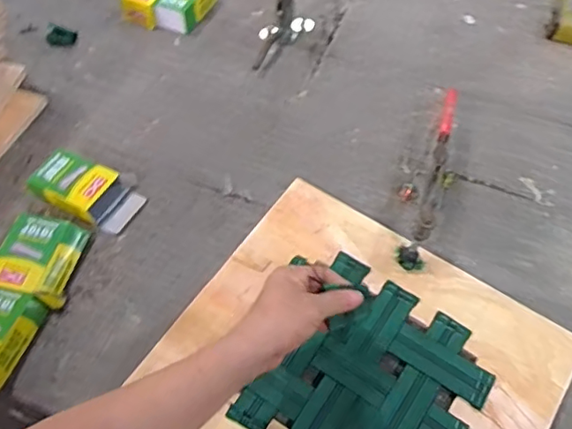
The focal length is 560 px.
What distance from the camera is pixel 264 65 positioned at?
100.0 centimetres

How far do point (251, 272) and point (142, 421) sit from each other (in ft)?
0.990

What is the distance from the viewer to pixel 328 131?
0.924 m

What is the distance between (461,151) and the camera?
90.8cm

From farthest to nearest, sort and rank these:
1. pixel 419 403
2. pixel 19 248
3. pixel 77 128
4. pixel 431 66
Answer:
pixel 431 66 → pixel 77 128 → pixel 19 248 → pixel 419 403

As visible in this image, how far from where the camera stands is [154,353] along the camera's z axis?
2.241 feet

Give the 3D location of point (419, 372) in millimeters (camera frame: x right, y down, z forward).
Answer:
(161, 190, 680)

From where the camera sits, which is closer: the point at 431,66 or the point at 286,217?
the point at 286,217

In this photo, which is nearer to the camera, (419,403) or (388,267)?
(419,403)

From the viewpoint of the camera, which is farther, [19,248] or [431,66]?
[431,66]

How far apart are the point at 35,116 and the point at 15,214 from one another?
0.192m

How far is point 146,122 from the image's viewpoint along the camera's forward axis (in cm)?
91.6

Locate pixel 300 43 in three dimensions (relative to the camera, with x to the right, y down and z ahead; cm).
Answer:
(2.7, -31.5, 103.4)

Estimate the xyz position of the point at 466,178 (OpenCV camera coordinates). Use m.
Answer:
(0.279, -0.055, 0.870)

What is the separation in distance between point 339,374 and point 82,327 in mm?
328

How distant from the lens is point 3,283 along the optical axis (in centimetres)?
72.3

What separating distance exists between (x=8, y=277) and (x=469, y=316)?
59.3cm

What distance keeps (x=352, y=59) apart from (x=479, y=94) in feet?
0.755

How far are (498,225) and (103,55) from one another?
0.735 metres

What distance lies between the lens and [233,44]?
40.59 inches

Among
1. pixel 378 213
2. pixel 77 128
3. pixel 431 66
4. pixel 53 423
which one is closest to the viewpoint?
pixel 53 423

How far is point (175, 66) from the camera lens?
39.19 inches

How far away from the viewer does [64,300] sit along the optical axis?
2.397ft
